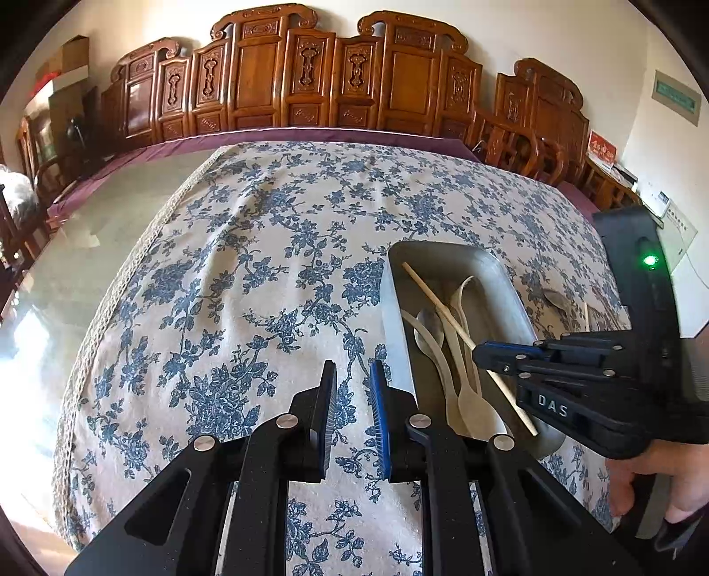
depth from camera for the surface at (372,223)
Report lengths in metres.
0.359 meters
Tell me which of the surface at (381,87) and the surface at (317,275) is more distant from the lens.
the surface at (381,87)
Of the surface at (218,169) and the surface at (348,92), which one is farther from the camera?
the surface at (348,92)
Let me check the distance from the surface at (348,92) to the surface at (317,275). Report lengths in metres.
1.132 meters
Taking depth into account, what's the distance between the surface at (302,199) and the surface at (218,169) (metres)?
0.224 meters
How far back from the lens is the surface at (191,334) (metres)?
0.224 meters
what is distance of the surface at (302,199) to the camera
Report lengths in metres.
0.386 meters
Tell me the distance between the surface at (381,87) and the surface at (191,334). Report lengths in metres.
1.263 meters
